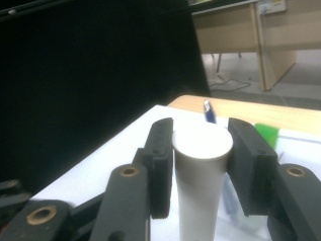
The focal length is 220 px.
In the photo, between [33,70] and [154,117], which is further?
[33,70]

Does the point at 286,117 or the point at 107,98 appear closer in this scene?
the point at 286,117

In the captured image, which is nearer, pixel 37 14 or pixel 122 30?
pixel 37 14

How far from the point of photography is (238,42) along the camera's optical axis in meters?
1.680

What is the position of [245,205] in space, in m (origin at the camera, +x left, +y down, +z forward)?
(-0.030, 0.030, 0.075)

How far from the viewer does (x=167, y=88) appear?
1.350 m

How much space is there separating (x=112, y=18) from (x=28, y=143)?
0.642 metres

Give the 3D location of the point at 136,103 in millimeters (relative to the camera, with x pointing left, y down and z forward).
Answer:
(126, -89, 1191)

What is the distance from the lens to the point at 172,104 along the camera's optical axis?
63.4cm

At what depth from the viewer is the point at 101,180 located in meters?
0.426

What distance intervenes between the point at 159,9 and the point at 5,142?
0.962 meters

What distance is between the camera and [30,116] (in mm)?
850

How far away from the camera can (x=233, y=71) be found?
2.248m

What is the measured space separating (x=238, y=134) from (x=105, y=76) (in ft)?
3.357

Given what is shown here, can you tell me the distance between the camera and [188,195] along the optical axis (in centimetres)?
9.5

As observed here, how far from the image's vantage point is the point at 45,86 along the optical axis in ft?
2.866

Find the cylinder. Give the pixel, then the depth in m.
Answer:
[202, 174], 0.085 m

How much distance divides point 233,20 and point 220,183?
1.767 m
